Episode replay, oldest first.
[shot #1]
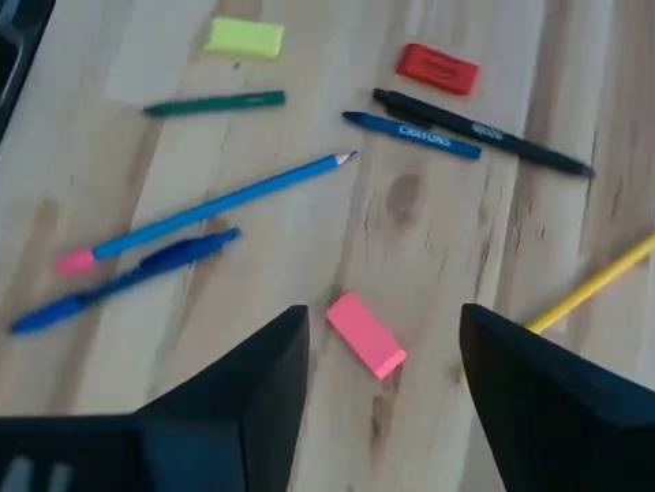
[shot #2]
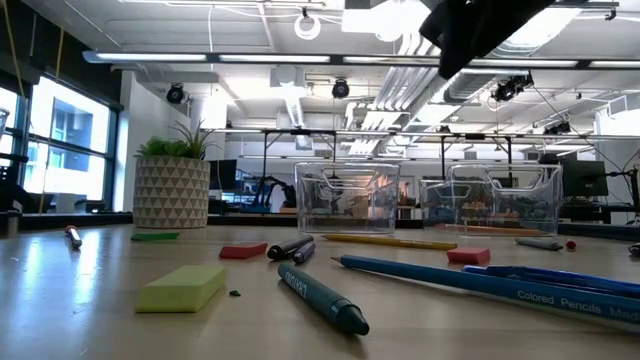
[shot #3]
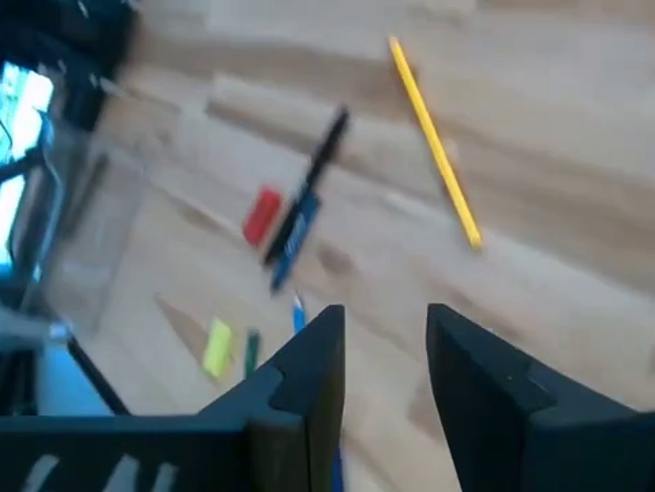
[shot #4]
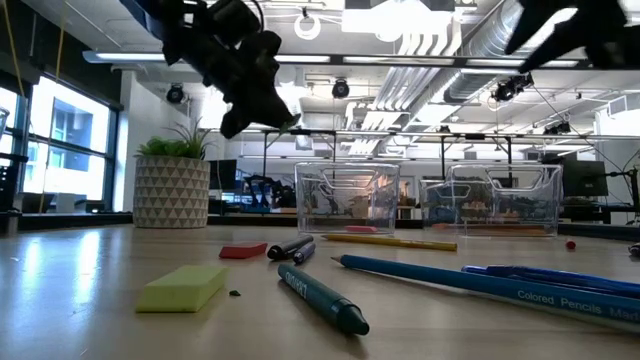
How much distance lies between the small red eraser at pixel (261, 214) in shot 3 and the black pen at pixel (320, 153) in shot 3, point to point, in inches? 3.1
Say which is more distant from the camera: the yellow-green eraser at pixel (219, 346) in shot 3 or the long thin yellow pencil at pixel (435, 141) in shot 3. yellow-green eraser
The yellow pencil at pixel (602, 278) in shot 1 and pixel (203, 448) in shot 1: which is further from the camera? yellow pencil at pixel (602, 278) in shot 1
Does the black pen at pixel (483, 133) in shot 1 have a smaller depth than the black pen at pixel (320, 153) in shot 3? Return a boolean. True
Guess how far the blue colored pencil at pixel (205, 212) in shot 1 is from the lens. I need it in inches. 10.5
